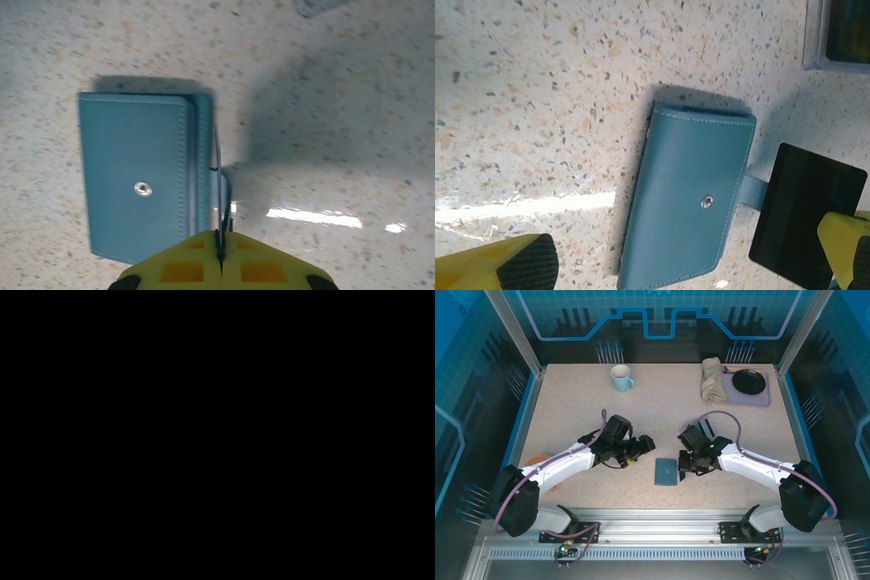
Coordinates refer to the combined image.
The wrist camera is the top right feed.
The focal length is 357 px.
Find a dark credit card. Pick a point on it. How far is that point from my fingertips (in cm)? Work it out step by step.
Where the fingertips would meet: at (704, 253), depth ≈ 9.3 cm
Dark credit card: at (805, 215), depth ≈ 21.9 cm
Ahead = object depth - fingertip depth = 21.9 - 9.3 = 12.6 cm
Right of the fingertips ≈ 6.4 cm
Down from the fingertips ≈ 2.3 cm
Distance = √(ahead² + right² + down²) = √(12.6² + 6.4² + 2.3²) = 14.3 cm
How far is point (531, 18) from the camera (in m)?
0.139
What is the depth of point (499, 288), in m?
0.069
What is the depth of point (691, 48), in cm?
19.1
